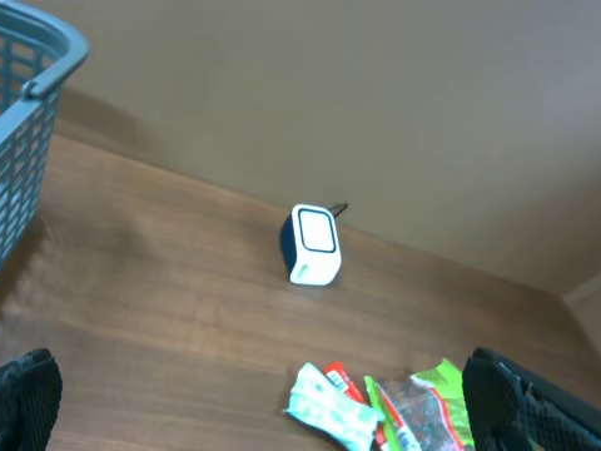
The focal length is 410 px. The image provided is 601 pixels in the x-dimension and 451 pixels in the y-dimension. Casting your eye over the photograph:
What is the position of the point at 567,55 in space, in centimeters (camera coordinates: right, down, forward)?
(42.2, -26.9, 67.9)

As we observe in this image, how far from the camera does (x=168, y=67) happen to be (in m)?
0.643

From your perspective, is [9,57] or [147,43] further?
[147,43]

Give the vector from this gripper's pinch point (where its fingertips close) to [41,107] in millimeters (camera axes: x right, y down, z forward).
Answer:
(-230, -144, 260)

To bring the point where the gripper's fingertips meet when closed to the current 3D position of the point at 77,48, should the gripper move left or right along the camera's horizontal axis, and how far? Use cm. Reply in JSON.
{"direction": "left", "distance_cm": 23.4}

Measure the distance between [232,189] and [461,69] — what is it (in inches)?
18.08

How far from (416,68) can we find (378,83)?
0.062 m

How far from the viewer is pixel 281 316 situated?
644mm

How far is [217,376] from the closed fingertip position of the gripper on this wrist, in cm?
46.9

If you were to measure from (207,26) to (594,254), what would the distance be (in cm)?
99.7

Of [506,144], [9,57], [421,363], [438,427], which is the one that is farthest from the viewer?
[506,144]

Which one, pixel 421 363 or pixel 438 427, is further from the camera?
pixel 421 363

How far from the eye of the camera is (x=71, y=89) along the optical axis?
654 millimetres

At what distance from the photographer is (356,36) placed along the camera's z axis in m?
0.634

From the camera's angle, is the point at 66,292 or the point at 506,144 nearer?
the point at 66,292

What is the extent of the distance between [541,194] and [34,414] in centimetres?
97.3

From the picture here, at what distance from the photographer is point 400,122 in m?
0.740

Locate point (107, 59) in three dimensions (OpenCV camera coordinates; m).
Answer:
(-0.311, -0.267, 0.625)

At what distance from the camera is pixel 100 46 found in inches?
24.12

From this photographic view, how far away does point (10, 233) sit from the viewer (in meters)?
0.452

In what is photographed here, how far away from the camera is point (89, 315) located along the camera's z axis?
50.2cm

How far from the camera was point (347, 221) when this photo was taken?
2.946 feet

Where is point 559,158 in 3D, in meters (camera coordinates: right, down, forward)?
(0.492, -0.128, 0.817)

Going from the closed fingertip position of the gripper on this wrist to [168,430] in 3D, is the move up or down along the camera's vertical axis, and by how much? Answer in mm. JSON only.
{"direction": "down", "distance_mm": 200}

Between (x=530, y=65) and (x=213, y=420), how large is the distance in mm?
714

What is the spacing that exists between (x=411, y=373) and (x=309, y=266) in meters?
0.240

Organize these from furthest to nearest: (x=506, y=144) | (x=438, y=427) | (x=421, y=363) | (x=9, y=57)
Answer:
(x=506, y=144)
(x=421, y=363)
(x=438, y=427)
(x=9, y=57)
